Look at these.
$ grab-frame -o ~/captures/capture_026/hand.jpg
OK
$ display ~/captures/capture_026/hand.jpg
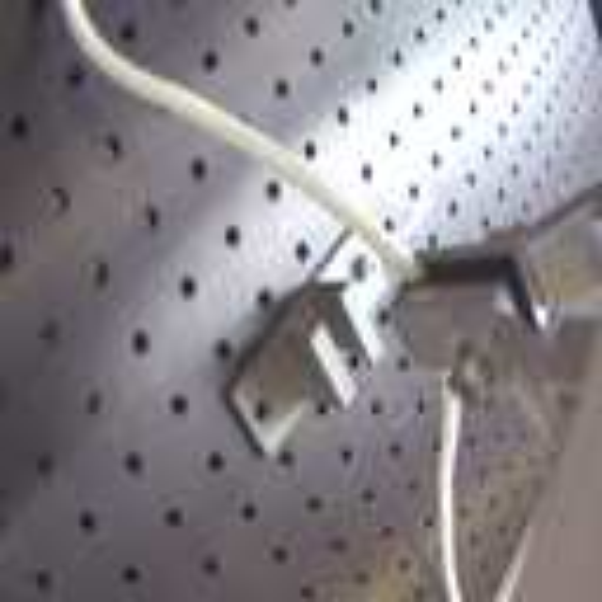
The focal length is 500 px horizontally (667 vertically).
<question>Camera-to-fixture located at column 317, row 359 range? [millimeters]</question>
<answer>195 millimeters or so.</answer>
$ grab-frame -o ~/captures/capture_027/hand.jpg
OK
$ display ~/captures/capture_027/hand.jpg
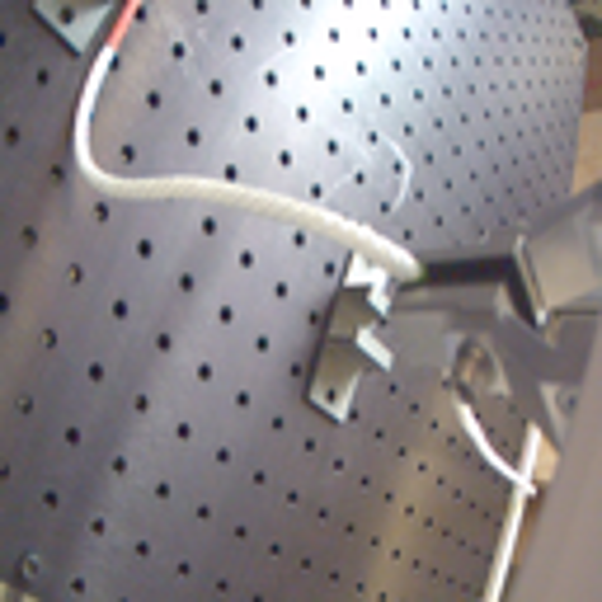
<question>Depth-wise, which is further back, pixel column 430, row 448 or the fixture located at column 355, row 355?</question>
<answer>Pixel column 430, row 448 is further away.</answer>
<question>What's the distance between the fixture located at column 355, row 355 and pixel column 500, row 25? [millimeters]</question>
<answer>Straight line: 285 millimeters.</answer>
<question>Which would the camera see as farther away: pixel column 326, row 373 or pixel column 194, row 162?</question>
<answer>Pixel column 326, row 373.</answer>
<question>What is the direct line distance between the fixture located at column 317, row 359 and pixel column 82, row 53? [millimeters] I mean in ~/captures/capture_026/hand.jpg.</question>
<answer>I get 126 millimeters.</answer>
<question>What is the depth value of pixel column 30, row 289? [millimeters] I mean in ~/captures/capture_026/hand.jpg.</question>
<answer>About 154 millimeters.</answer>
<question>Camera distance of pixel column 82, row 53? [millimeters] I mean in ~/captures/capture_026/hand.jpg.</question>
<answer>159 millimeters.</answer>
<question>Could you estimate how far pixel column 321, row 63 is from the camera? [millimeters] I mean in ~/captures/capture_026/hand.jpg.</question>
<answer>About 222 millimeters.</answer>
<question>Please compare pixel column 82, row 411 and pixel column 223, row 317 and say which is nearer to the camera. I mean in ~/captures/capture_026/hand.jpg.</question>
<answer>Pixel column 82, row 411.</answer>
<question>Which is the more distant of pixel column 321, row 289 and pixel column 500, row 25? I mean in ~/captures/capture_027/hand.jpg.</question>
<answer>That's pixel column 500, row 25.</answer>
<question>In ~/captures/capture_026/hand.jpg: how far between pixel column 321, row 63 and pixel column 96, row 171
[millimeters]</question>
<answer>About 112 millimeters.</answer>
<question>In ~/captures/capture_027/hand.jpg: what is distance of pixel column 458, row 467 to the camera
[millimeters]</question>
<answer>367 millimeters.</answer>
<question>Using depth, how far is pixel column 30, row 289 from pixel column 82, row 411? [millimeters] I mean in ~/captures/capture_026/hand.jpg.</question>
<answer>~38 millimeters</answer>
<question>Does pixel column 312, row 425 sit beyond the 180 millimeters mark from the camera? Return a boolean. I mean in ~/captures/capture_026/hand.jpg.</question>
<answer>True</answer>
